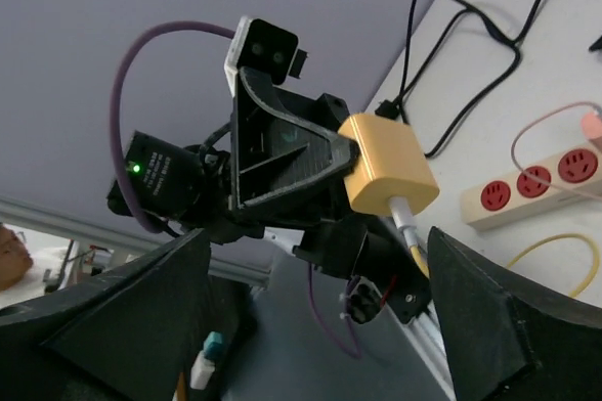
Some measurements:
left or right: which way must the white power strip be moved to line up with the gripper?
1. left
2. right
Answer: 1.
do the fingertips overshoot the white power strip when the gripper goes 10 centimetres forward?
1. Yes
2. No
Answer: 2.
